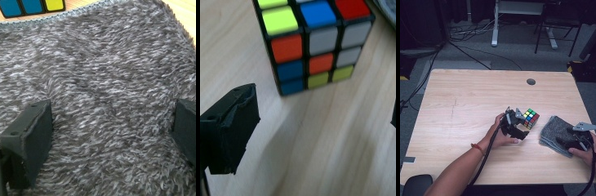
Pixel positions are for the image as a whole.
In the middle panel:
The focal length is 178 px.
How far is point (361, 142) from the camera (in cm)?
11.9
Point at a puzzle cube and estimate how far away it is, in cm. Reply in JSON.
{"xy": [314, 40], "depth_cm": 9.0}
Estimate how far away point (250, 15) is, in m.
0.166
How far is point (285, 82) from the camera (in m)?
0.115
